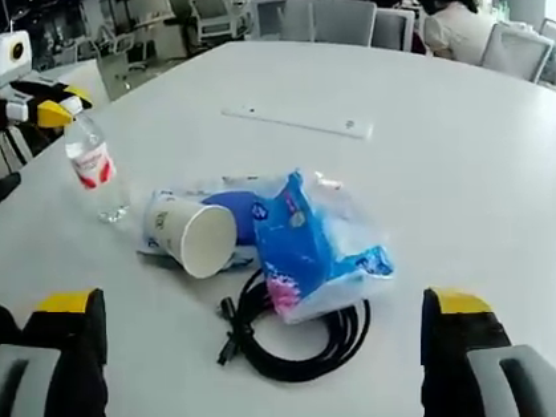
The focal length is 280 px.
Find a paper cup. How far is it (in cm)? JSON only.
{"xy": [197, 233], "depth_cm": 24.4}
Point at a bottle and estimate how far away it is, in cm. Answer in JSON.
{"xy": [88, 153], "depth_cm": 29.6}
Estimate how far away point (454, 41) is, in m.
0.923
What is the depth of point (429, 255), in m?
0.252
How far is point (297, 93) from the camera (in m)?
0.625
